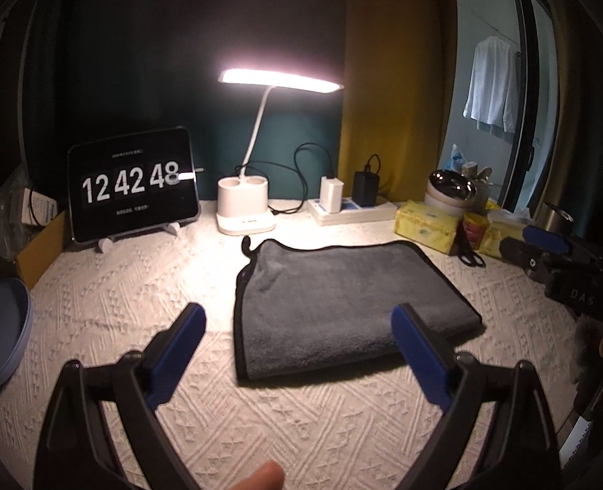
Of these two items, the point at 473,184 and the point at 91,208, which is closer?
the point at 91,208

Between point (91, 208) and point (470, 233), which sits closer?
point (91, 208)

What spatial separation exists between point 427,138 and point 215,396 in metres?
0.60

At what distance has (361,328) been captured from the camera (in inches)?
9.06

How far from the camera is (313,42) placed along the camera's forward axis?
33.2 centimetres

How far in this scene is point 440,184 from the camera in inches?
18.62

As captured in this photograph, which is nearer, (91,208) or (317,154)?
(91,208)

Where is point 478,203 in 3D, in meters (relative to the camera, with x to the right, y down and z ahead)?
(0.443, -0.101, 0.490)

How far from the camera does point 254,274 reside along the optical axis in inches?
11.90

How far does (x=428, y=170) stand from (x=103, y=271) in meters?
0.69

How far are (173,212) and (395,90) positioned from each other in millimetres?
493

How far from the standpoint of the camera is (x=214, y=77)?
0.35 m

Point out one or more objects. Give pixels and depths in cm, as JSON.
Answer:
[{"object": "white textured tablecloth", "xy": [138, 293], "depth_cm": 25.6}, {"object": "grey towel", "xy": [338, 301], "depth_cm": 28.0}, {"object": "tablet clock", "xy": [132, 185], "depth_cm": 34.2}, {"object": "lit desk lamp", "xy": [246, 209], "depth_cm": 43.2}]

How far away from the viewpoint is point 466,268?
36.4cm

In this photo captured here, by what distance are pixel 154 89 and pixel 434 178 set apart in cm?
61.0

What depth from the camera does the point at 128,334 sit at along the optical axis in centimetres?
20.4

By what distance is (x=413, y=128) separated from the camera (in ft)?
1.45

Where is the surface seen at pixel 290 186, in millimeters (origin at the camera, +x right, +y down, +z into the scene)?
(-23, -121, 496)
